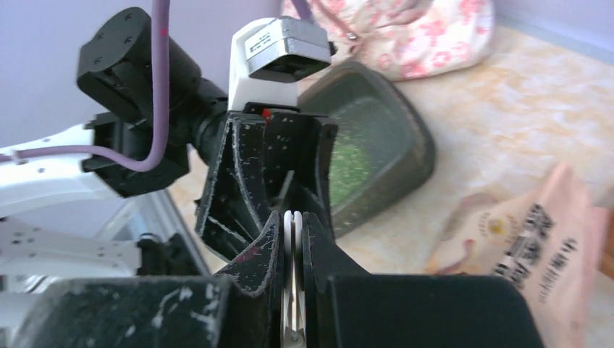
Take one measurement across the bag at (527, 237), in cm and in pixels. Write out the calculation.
Physical size ≈ 18.6 cm
Edge pixels: (465, 199), (593, 278)
Size in pixels = sqrt((593 - 465)^2 + (278 - 199)^2) = 150 px
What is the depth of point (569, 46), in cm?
47.7
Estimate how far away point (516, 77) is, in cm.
49.6
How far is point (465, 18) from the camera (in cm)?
49.5
